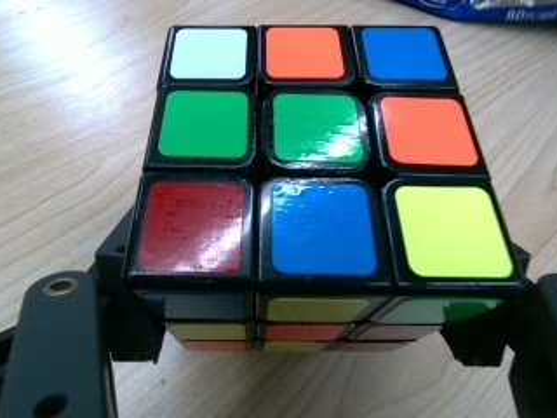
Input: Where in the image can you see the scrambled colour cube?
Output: [319, 164]
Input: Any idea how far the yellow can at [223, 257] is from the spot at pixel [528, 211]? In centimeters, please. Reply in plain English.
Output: No yellow can in view, so I can't say.
